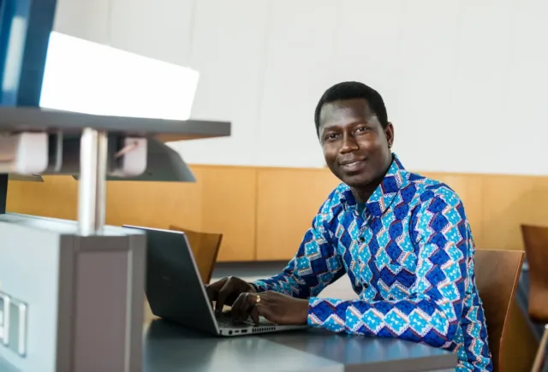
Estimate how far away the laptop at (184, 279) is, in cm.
121.5
